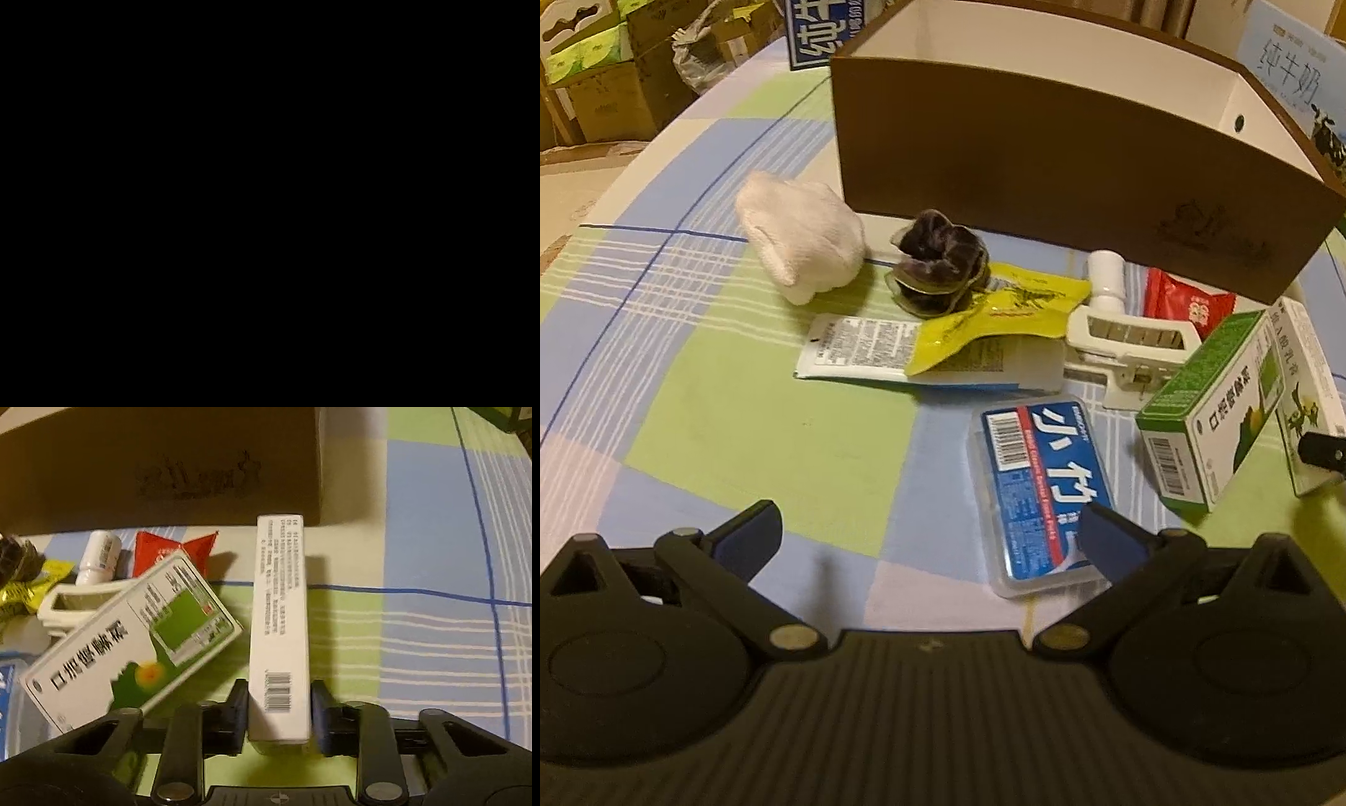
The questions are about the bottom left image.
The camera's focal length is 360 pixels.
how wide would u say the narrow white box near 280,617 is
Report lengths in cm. I'd put it at 2.3 cm.
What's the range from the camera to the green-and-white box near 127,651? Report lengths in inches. I'd say 6.5 in.
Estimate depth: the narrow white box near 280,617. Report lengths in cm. 14.8 cm from the camera.
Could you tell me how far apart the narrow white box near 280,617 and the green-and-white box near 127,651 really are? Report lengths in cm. They're about 8.0 cm apart.
